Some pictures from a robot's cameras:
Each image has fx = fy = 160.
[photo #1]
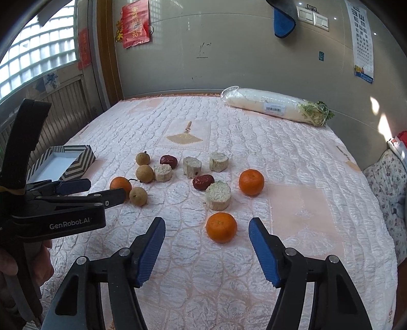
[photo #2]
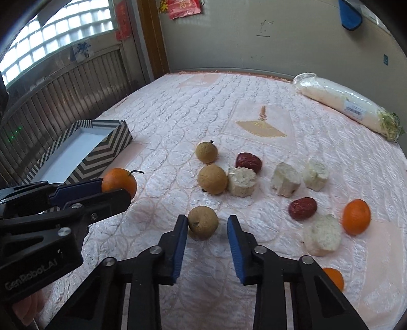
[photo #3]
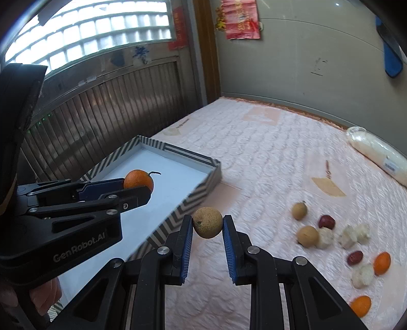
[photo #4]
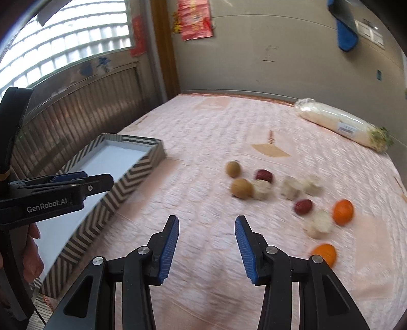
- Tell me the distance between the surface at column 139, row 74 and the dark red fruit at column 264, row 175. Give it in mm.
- 681 millimeters
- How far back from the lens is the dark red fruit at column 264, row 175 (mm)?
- 208 millimeters
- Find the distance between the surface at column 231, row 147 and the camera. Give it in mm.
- 294 millimeters
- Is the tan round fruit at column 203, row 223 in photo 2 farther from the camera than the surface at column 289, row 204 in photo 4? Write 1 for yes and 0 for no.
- 0
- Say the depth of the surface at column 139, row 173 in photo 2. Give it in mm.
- 179 millimeters
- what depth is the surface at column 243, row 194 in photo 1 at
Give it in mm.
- 201 millimeters
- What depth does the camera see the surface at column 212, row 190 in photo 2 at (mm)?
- 138 millimeters
